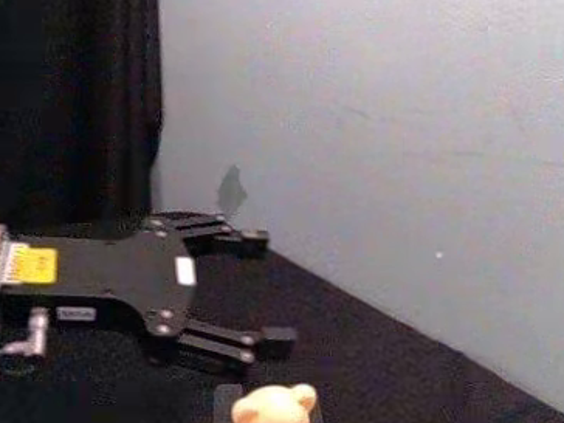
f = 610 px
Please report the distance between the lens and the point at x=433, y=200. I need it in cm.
54.3 centimetres or so.

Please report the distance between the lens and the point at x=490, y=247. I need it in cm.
50.3 centimetres or so.

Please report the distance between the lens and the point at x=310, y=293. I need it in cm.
63.1 centimetres or so.

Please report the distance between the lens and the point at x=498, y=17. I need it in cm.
47.1 centimetres or so.

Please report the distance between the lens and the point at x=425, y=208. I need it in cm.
55.1 centimetres or so.

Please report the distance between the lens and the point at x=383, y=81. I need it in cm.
57.2 centimetres or so.

